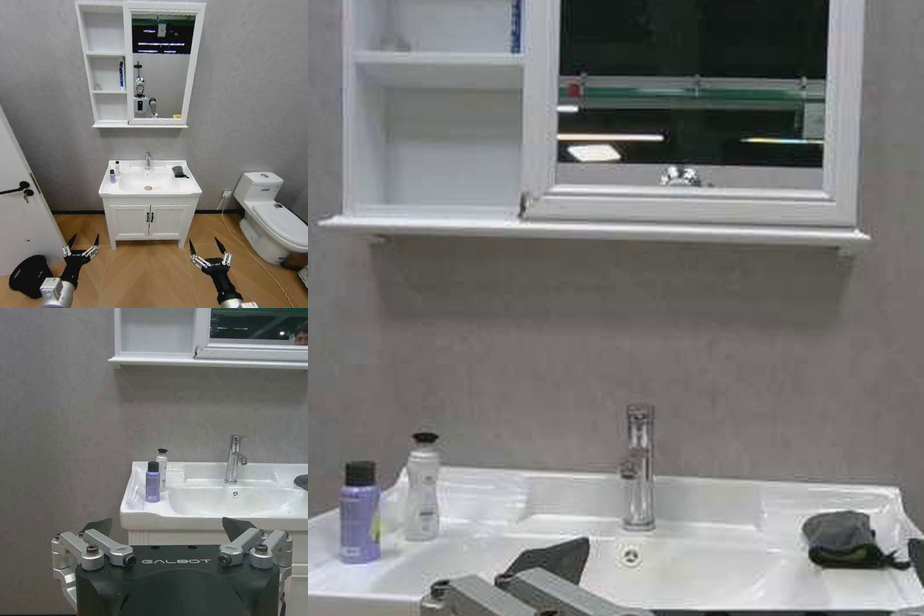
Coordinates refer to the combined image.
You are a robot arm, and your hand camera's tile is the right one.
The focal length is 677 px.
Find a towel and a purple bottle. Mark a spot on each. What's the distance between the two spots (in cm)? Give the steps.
Towel: at (845, 539), depth ≈ 88.2 cm
Purple bottle: at (358, 513), depth ≈ 81.5 cm
Difference in the image plane ≈ 60.5 cm
Depth difference = 88.2 - 81.5 = 6.7 cm
Total distance = √(difference in the image plane² + depth difference²) = √(60.5² + 6.7²) = 60.9 cm
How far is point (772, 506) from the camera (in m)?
1.05
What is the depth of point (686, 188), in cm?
96.0
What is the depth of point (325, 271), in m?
1.10
